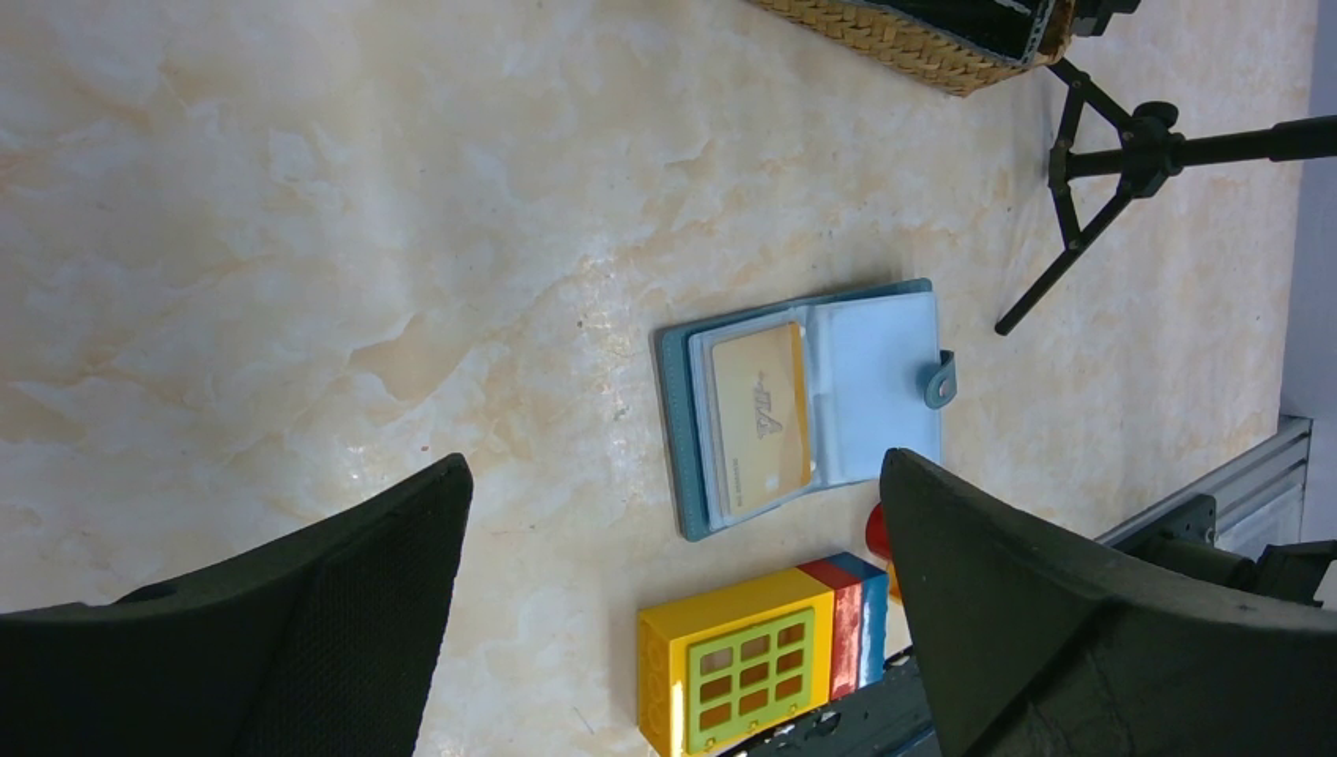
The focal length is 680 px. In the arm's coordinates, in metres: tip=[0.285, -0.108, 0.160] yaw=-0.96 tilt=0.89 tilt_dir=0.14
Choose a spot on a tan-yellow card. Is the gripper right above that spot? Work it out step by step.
Tan-yellow card: at (759, 358)
Where the gripper would land: (501, 391)
Gap right in the image ≈ 0.120 m
Gap up in the image ≈ 0.010 m
Image right, in the arm's axes = (cos(yaw), sin(yaw)) = (cos(-0.96), sin(-0.96)) = (0.574, -0.819)
Image up, in the arm's axes = (-sin(yaw), cos(yaw)) = (0.819, 0.574)
Move = gap right × image right + gap up × image up = 0.120 × (0.574, -0.819) + 0.010 × (0.819, 0.574) = (0.077, -0.093) m
Goal = tip + move = (0.285, -0.108) + (0.077, -0.093) = (0.362, -0.201) m
Distance to move = √(0.077² + (-0.093)²) = 0.121 m
Lined up (within 0.02 m)? 0.121 ≥ 0.02, so no
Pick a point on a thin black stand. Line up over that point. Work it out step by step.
Thin black stand: at (1158, 153)
Where the gripper would land: (501, 391)
Gap right in the image ≈ 0.338 m
Gap up in the image ≈ 0.120 m
Image right, in the arm's axes = (cos(yaw), sin(yaw)) = (cos(-0.96), sin(-0.96)) = (0.574, -0.819)
Image up, in the arm's axes = (-sin(yaw), cos(yaw)) = (0.819, 0.574)
Move = gap right × image right + gap up × image up = 0.338 × (0.574, -0.819) + 0.120 × (0.819, 0.574) = (0.292, -0.208) m
Goal = tip + move = (0.285, -0.108) + (0.292, -0.208) = (0.577, -0.316) m
Distance to move = √(0.292² + (-0.208)²) = 0.359 m
Already lined up (within 0.02 m)? 0.359 ≥ 0.02, so no
